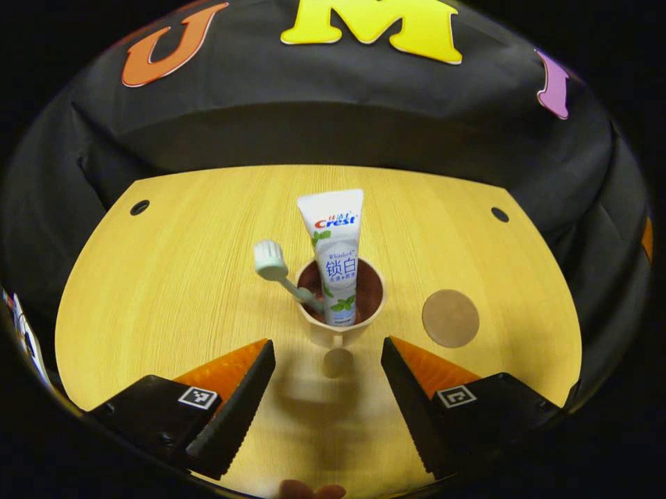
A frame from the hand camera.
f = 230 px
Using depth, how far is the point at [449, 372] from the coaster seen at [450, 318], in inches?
7.3 inches
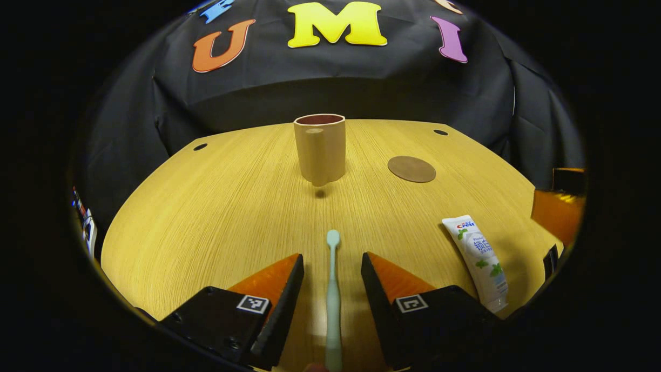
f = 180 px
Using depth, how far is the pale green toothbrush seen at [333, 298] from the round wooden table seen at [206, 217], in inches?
8.1 inches
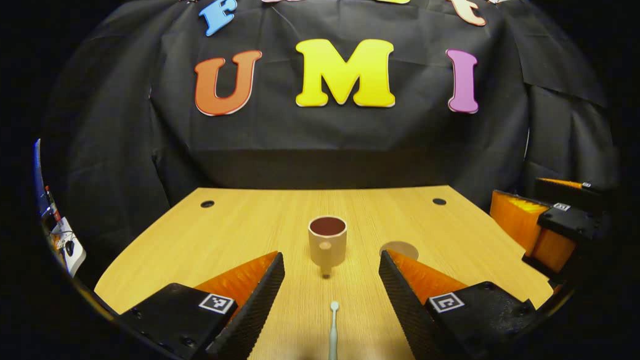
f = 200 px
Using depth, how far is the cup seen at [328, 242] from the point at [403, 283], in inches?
9.0 inches
